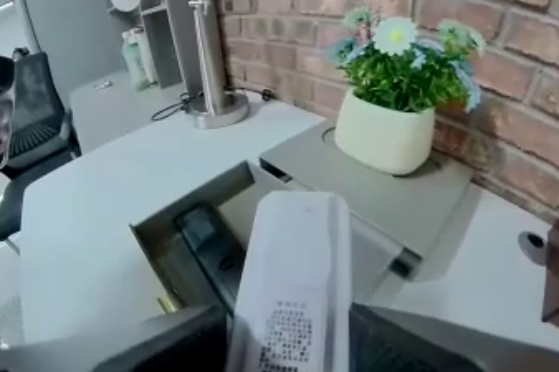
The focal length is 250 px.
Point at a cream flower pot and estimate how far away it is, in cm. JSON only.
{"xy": [391, 141], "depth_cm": 27.2}
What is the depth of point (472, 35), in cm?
20.7
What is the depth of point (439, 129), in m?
0.35
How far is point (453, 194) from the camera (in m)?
0.27
